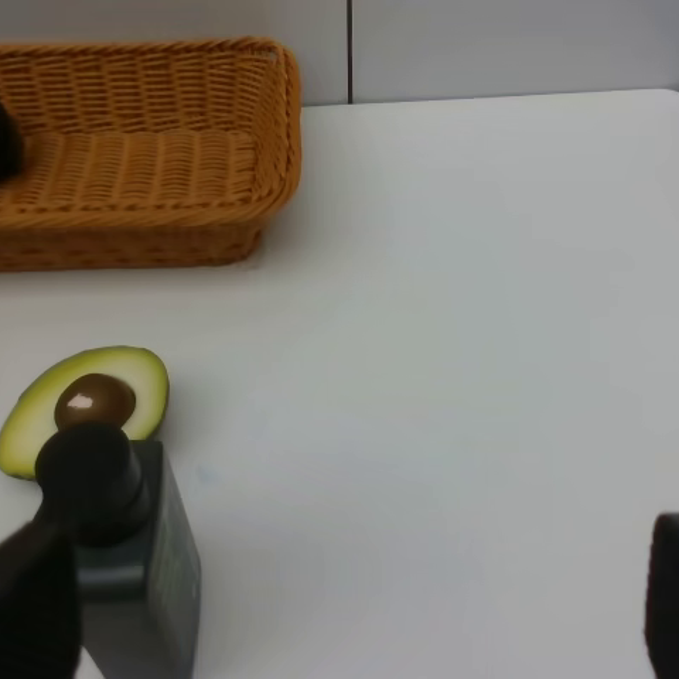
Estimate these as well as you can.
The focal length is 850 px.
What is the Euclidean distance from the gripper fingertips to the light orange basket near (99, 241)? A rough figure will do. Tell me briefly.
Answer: 43 cm in a straight line.
